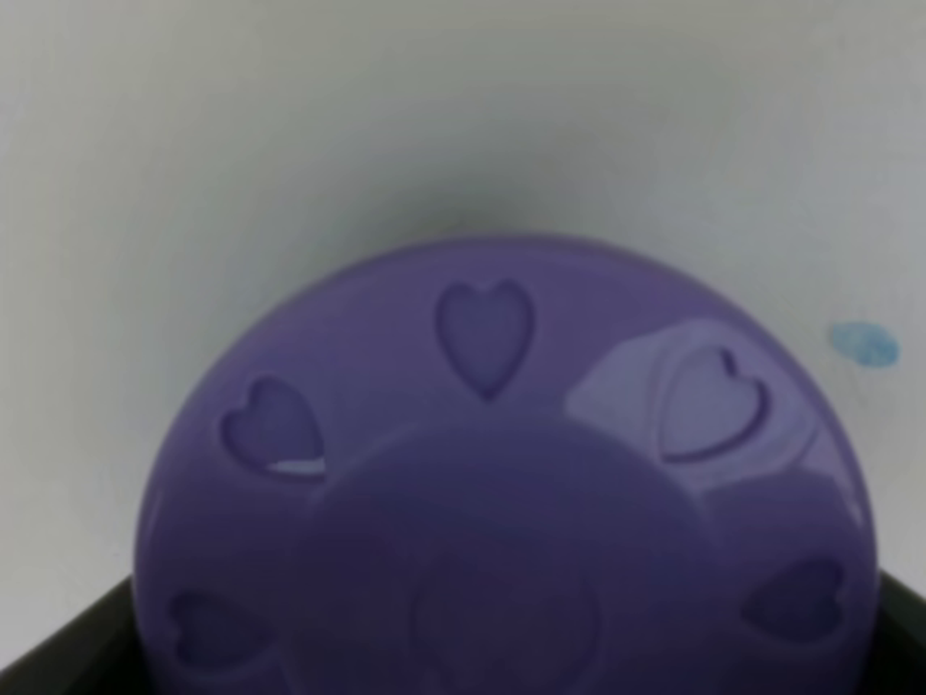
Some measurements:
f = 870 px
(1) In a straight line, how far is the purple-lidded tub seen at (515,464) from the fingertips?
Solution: 0.048 m
